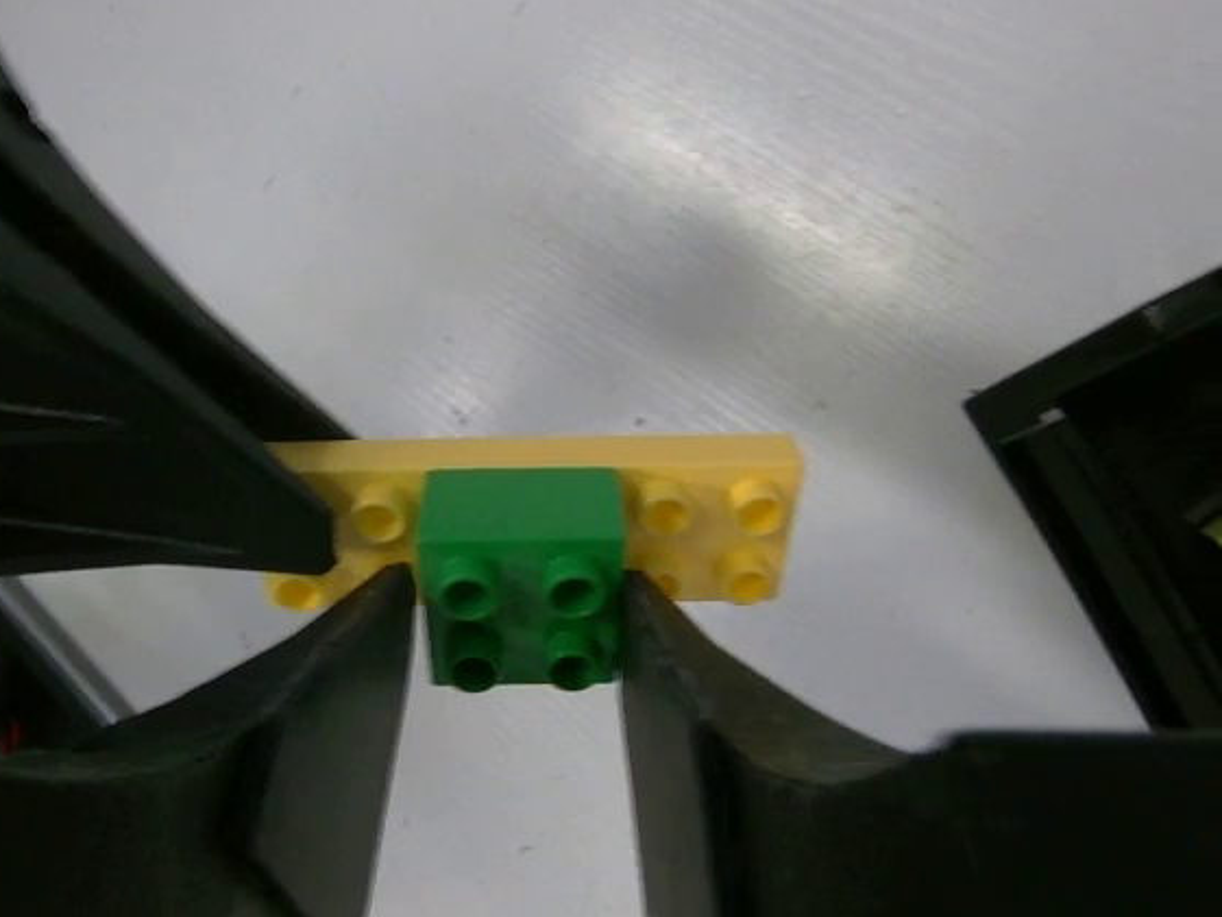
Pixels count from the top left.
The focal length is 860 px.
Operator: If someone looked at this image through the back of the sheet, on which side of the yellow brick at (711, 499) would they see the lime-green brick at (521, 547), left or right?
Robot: Right.
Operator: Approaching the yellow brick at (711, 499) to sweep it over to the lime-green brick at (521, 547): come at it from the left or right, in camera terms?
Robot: Right.
